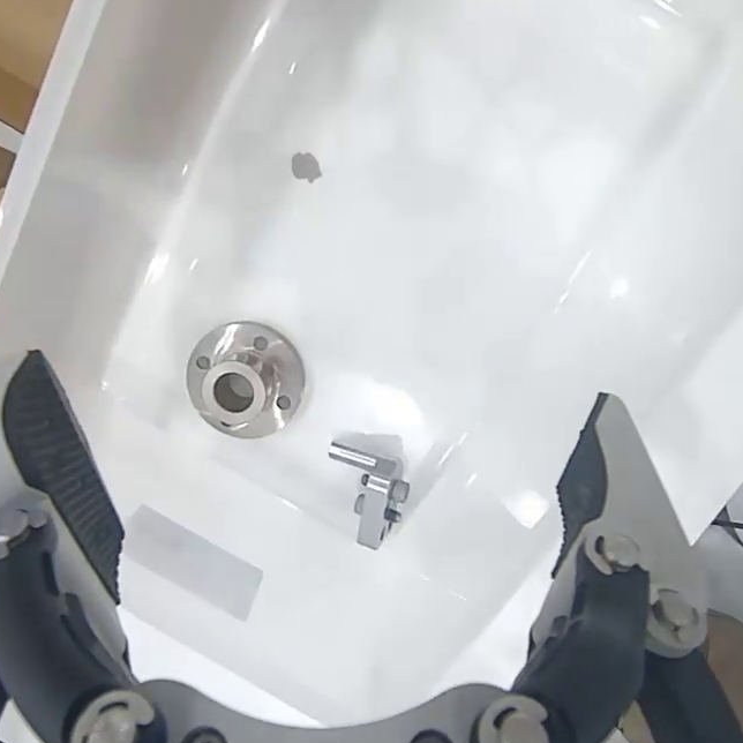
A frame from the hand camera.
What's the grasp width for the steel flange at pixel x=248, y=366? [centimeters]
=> about 5.8cm
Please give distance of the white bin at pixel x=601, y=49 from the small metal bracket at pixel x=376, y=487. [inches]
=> about 7.8in
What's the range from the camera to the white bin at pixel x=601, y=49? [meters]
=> about 0.205m
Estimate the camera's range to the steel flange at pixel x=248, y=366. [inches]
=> about 9.9in
